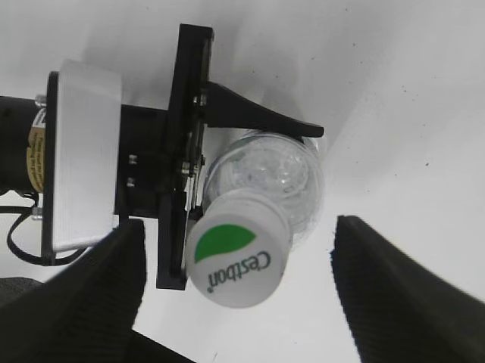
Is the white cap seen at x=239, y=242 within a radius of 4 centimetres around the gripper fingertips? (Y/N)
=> Y
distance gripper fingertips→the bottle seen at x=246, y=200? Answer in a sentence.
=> The gap between the jaw tips and the bottle seen at x=246, y=200 is about 1.8 centimetres.
